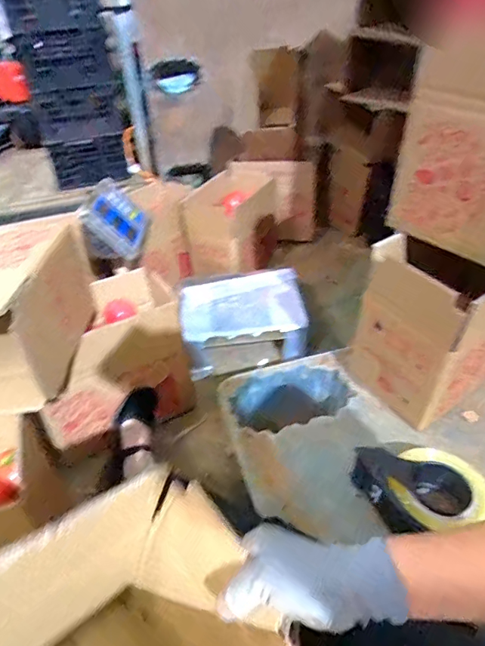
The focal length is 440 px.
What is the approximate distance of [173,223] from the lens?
129.9 centimetres

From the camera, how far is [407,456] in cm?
62.6

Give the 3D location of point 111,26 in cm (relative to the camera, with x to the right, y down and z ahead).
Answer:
(-58.4, -132.5, 194.6)

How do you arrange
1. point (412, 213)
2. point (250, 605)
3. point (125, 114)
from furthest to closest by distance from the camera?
point (125, 114), point (412, 213), point (250, 605)

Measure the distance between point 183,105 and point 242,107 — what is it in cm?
50.9

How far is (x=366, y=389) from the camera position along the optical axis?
2.542ft

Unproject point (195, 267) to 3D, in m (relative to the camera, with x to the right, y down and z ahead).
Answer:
(-0.148, -0.174, 1.369)

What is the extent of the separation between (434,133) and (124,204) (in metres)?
0.714

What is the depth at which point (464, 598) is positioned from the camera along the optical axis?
0.298 meters

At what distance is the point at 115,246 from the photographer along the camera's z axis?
91.5cm

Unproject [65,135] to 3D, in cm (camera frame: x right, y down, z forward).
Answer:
(-99.6, -105.5, 245.4)

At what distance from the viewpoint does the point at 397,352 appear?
0.692 metres

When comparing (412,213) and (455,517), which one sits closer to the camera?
(455,517)

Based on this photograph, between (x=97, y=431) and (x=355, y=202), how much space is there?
1.165m

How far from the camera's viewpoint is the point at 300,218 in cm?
158.5

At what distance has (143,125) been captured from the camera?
86.33 inches

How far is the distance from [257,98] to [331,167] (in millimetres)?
387

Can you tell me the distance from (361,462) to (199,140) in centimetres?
186.1

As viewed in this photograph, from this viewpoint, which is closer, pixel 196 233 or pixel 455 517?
pixel 455 517

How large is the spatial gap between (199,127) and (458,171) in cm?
173.8

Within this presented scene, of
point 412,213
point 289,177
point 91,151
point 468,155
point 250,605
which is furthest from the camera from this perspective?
point 91,151

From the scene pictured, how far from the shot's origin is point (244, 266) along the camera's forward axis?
4.261ft

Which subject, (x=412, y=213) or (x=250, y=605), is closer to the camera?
(x=250, y=605)
